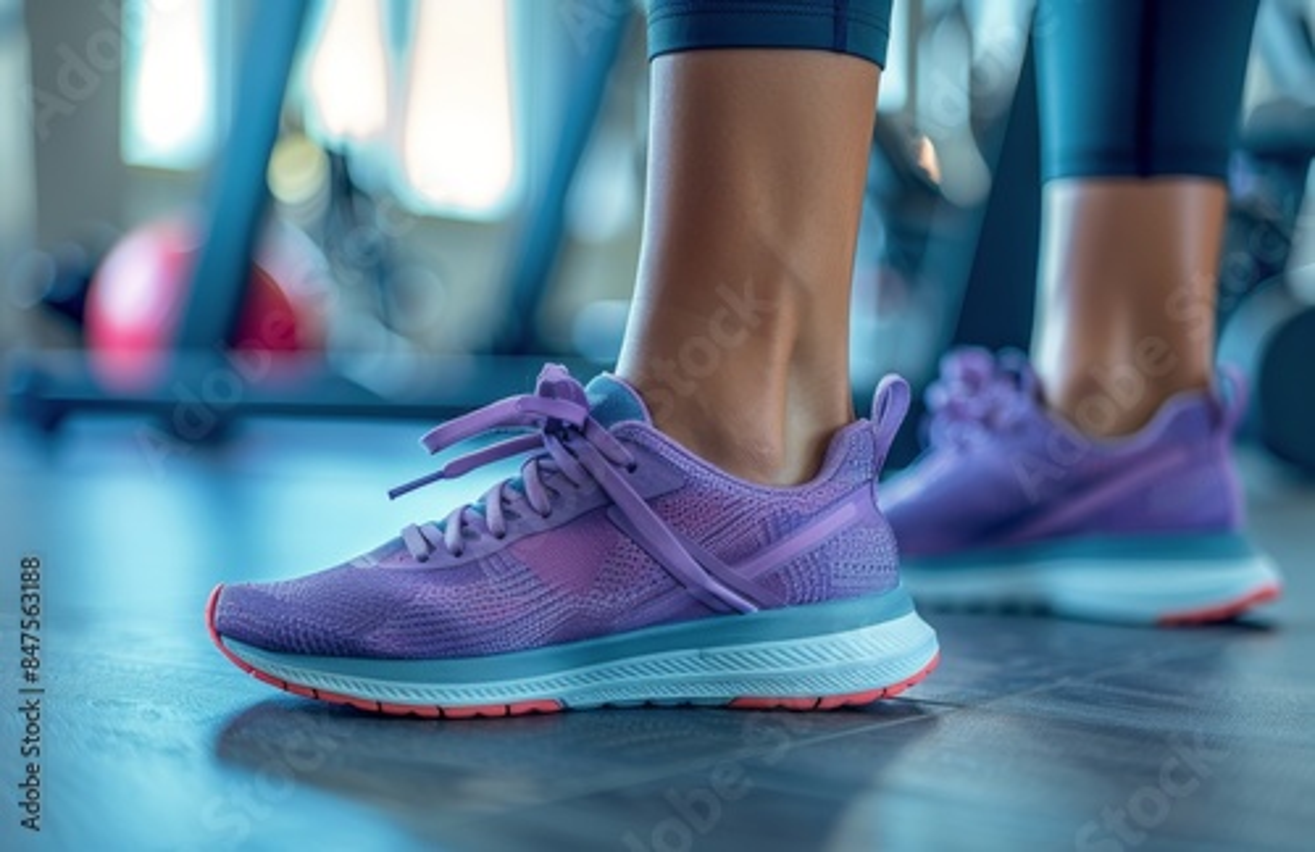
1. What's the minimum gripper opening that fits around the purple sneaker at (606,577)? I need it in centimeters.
11.4 cm.
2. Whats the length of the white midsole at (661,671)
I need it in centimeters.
25.0 cm.
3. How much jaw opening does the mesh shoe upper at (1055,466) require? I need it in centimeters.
8.6 cm.
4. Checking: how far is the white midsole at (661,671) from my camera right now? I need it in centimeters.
85.6 cm.
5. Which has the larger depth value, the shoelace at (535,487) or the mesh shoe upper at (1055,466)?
The mesh shoe upper.
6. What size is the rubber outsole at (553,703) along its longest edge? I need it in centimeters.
25.7 cm.
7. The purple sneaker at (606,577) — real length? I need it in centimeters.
24.7 cm.
